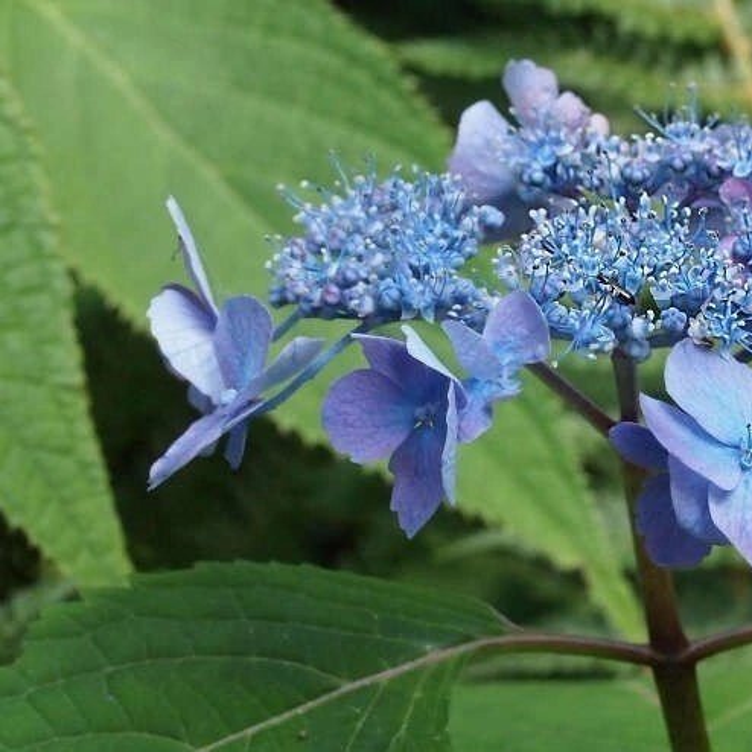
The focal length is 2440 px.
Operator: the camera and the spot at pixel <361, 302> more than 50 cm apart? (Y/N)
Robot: N
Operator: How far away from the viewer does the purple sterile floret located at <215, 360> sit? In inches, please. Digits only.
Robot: 14.0
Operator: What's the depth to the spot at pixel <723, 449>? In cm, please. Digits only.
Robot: 33.7
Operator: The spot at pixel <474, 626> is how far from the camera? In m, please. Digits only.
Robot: 0.398
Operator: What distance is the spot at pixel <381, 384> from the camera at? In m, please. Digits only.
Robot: 0.343
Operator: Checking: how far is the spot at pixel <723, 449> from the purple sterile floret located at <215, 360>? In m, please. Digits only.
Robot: 0.076
